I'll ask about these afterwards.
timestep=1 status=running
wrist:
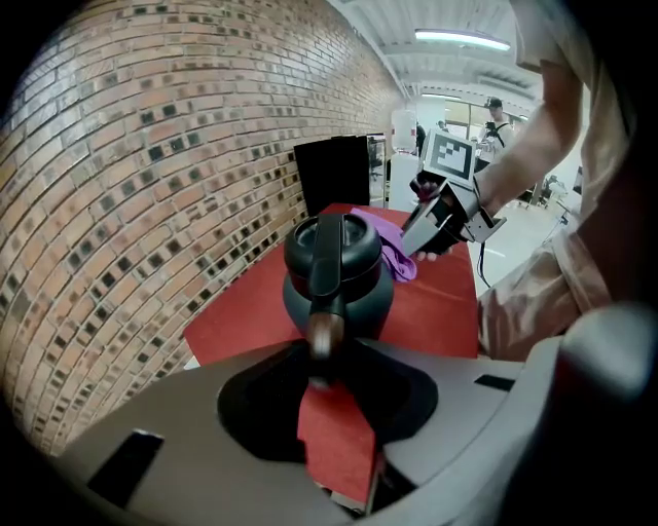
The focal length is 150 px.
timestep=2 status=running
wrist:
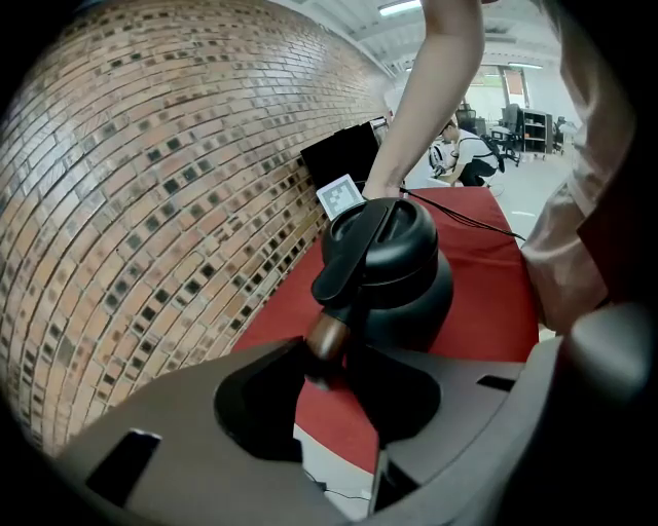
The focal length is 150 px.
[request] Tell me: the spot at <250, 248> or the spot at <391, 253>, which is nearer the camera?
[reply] The spot at <391, 253>
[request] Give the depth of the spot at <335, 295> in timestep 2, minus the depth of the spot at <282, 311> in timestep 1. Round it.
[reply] -26 centimetres
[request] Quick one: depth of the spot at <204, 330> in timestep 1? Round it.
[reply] 31 centimetres
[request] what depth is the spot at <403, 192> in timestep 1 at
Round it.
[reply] 154 centimetres
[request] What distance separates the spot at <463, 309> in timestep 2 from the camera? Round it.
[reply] 21 centimetres
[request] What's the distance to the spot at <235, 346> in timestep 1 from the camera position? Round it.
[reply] 28 centimetres
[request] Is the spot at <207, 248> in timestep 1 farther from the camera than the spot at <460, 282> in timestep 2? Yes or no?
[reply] Yes
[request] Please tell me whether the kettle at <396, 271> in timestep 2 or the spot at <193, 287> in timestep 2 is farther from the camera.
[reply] The spot at <193, 287> in timestep 2
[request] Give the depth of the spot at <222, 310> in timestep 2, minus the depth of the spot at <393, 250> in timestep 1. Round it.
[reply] 34 centimetres
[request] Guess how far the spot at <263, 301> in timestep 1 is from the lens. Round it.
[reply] 36 centimetres
